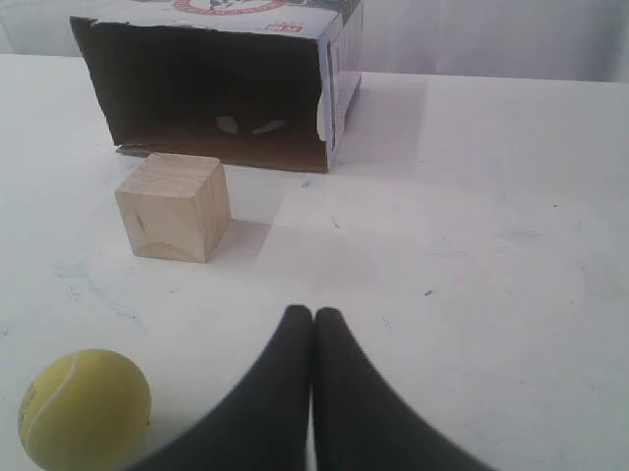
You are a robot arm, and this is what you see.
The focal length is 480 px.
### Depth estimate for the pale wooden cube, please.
about 0.349 m

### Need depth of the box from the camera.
about 0.658 m

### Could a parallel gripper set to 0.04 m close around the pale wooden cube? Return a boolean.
false

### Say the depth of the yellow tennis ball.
about 0.227 m

